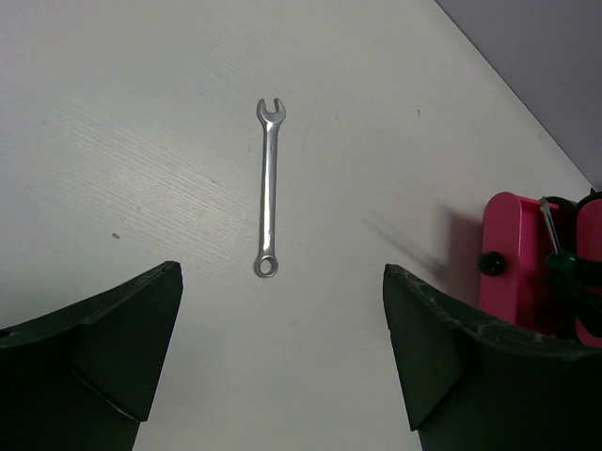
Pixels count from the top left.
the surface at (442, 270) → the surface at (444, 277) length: 1.1cm
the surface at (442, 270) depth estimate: 51.5cm
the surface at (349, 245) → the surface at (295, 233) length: 7.4cm
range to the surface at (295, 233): 40.4cm
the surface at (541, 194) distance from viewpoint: 64.5cm
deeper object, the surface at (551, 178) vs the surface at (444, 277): the surface at (551, 178)
